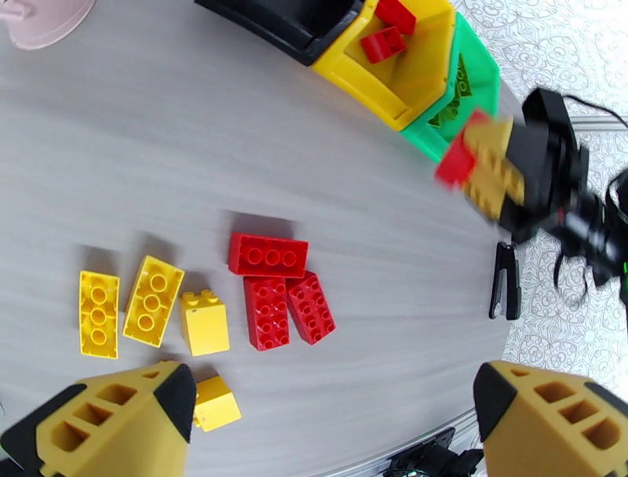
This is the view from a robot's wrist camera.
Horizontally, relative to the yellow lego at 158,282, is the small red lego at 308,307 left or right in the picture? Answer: right
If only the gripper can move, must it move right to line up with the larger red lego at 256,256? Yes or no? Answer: no
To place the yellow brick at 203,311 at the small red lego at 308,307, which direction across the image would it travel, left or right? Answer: right
